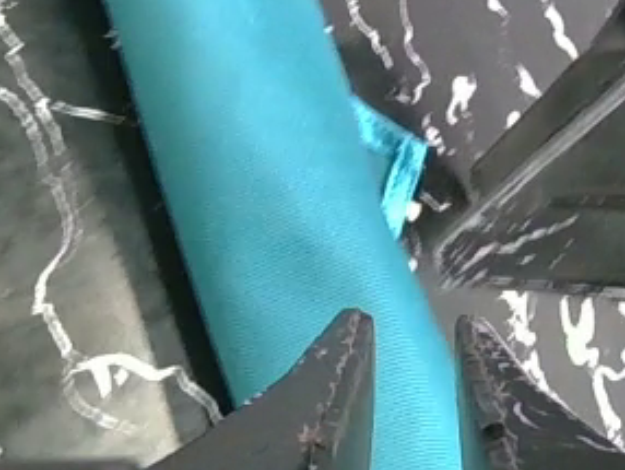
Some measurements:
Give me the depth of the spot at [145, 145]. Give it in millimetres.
227
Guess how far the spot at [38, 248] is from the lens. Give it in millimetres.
207
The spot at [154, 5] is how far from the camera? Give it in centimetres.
21.0
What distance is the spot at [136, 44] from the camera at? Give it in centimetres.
21.3
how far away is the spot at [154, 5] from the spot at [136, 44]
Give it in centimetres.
1.1
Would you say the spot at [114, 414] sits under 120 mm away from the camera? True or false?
False
